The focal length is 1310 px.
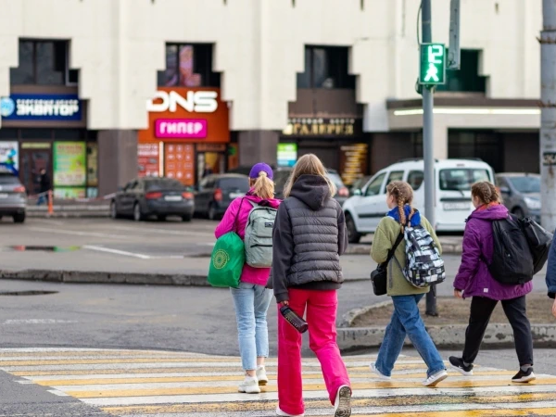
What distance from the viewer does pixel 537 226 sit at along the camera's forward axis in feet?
34.8

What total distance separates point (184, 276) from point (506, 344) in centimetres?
748

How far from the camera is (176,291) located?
18722mm

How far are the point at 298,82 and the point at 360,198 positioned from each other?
2683 centimetres

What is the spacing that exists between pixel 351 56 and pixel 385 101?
2398 millimetres

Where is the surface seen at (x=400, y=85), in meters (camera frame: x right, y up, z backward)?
(5.12, 5.12, -54.34)

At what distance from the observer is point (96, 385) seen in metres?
9.97

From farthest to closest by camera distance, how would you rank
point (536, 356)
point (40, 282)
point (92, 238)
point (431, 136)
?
1. point (92, 238)
2. point (40, 282)
3. point (431, 136)
4. point (536, 356)

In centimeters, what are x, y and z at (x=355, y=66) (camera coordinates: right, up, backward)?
(320, 588, -5387)

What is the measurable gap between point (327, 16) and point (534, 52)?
9452 millimetres

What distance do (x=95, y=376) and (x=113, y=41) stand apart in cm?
4123

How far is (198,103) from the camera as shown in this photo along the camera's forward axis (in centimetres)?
5355

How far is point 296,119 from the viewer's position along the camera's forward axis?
5466 centimetres

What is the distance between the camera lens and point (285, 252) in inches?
340

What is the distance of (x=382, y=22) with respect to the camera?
54053 millimetres

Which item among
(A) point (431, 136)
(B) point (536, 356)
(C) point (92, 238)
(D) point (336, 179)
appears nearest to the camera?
(B) point (536, 356)

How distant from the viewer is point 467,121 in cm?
5227

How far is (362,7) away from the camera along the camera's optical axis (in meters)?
53.9

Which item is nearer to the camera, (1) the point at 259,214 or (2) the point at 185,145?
(1) the point at 259,214

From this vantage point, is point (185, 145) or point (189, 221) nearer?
point (189, 221)

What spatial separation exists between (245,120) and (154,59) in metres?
4.44

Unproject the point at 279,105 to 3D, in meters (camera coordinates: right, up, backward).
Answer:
(0.06, 4.19, -52.93)

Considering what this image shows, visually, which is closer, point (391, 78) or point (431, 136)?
point (431, 136)
